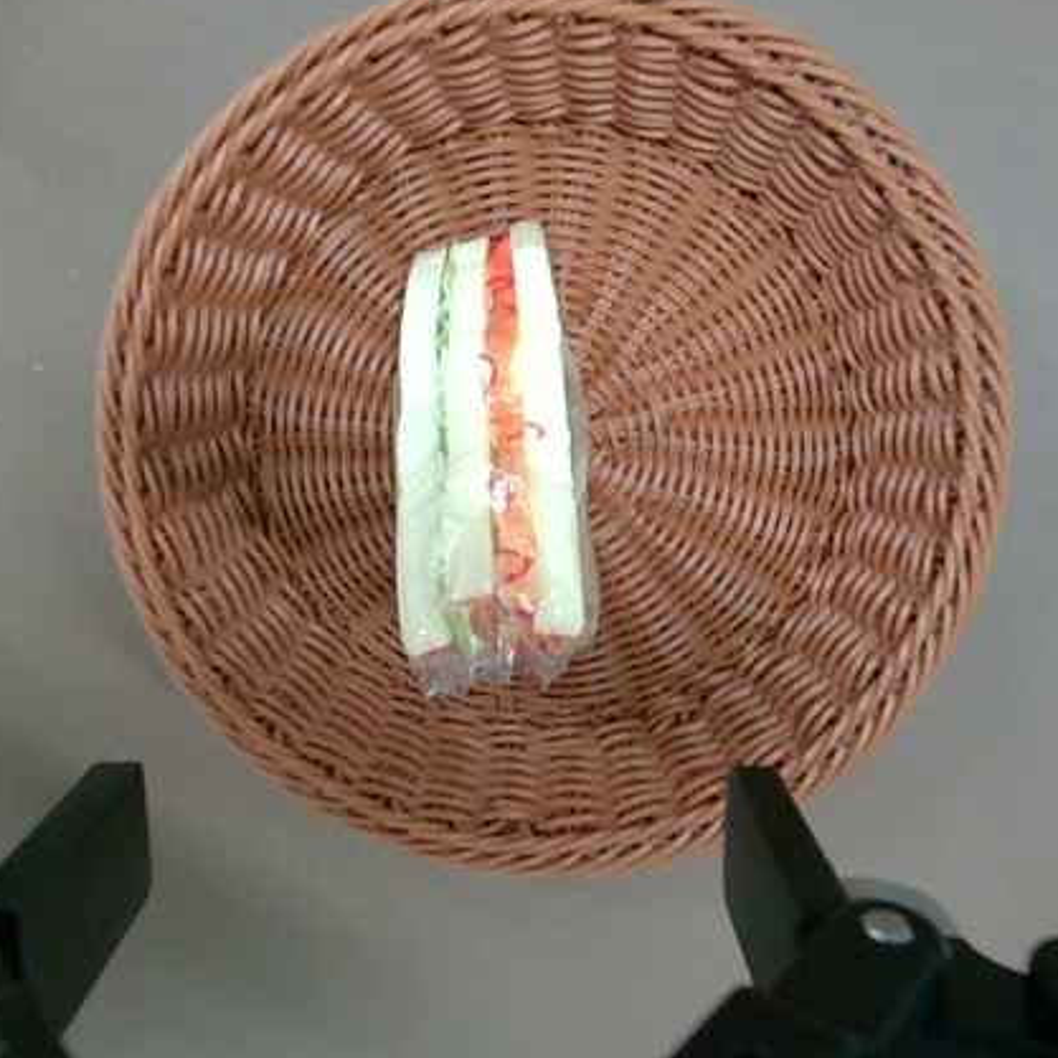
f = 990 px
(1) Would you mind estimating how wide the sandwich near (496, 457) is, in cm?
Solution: 5.1 centimeters
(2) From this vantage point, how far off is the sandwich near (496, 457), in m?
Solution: 0.260 meters
